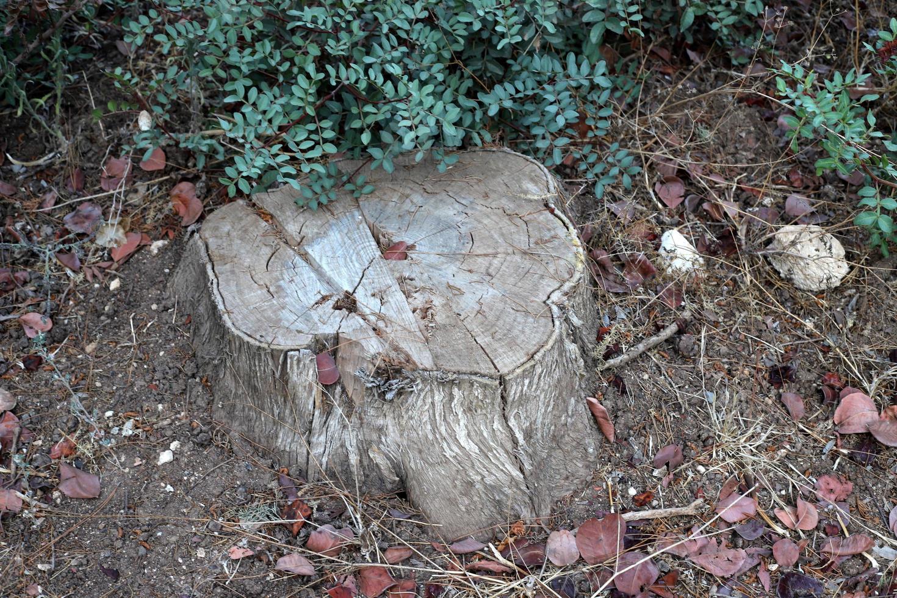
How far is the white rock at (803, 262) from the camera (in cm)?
285.9
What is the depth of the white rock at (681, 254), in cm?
282.4
